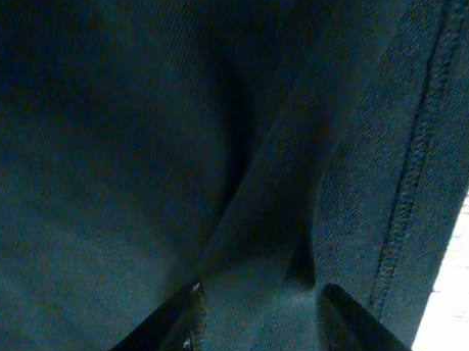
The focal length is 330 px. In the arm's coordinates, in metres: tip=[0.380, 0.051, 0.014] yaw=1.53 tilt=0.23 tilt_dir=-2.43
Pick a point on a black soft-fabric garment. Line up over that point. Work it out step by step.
Black soft-fabric garment: at (207, 150)
Going straight down, the gripper lands at: (269, 264)
Error right in the picture ≈ -0.021 m
Error up in the picture ≈ 0.039 m
Picture right, in the arm's axes = (cos(yaw), sin(yaw)) = (cos(1.53), sin(1.53)) = (0.041, 0.999)
Picture up, in the arm's axes = (-sin(yaw), cos(yaw)) = (-0.999, 0.041)
Move = error right × picture right + error up × picture up = -0.021 × (0.041, 0.999) + 0.039 × (-0.999, 0.041) = (-0.040, -0.019) m
Target = tip + move = (0.380, 0.051) + (-0.040, -0.019) = (0.340, 0.032) m
Distance to move = √((-0.040)² + (-0.019)²) = 0.044 m
Already lined up (within 0.02 m)? 0.044 ≥ 0.02, so no
